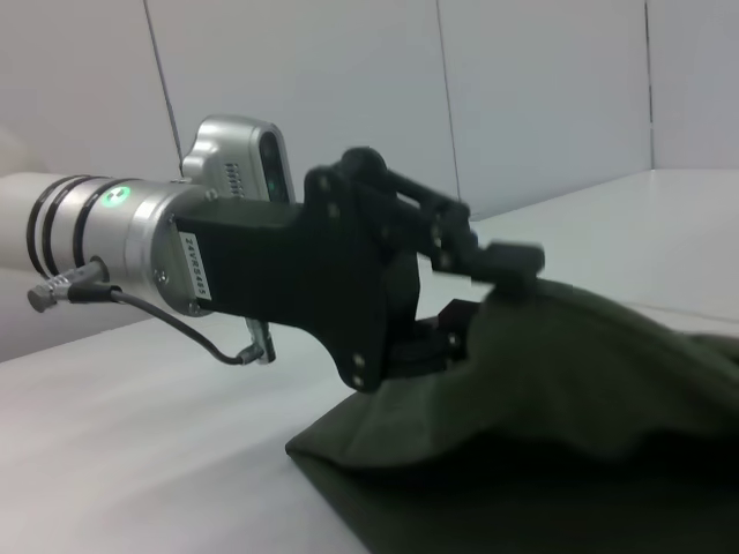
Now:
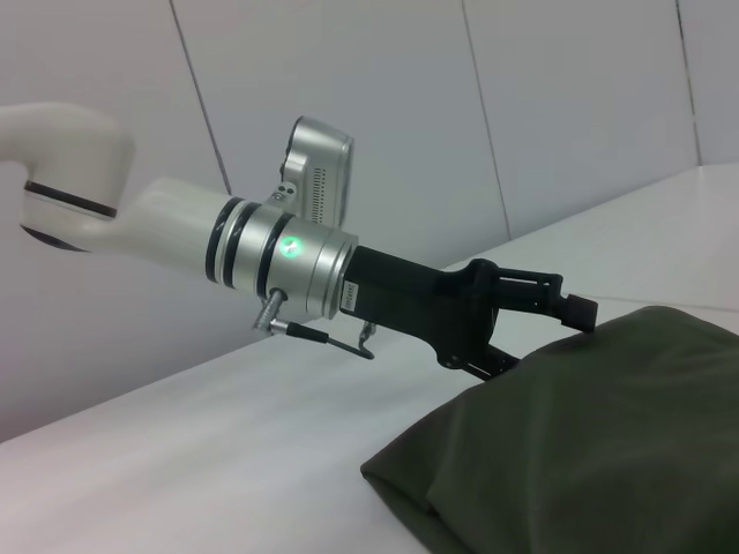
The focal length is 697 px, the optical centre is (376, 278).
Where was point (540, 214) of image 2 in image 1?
[495, 204]
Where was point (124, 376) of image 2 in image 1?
[53, 334]
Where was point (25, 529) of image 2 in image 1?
out of view
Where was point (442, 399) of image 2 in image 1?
hidden
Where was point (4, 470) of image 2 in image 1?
out of view
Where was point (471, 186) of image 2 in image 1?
[429, 170]
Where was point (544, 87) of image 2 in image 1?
[509, 77]
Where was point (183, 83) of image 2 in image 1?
[138, 34]
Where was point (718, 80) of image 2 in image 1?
[678, 87]
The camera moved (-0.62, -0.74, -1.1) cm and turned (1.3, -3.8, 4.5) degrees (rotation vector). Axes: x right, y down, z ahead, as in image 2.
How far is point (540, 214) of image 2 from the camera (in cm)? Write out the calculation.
Match in image 1: (495, 204)
Lens distortion: small
Corrected for the turn = (495, 204) rotated by (-1.3, 3.8, -4.5) degrees = (537, 208)
Parallax in y = 208 - 214 = -6 px, too small to triangulate
Estimated depth ≈ 109.2 cm
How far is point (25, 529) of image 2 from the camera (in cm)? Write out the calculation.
Match in image 1: out of view, so can't triangulate
Estimated depth ≈ 49.6 cm
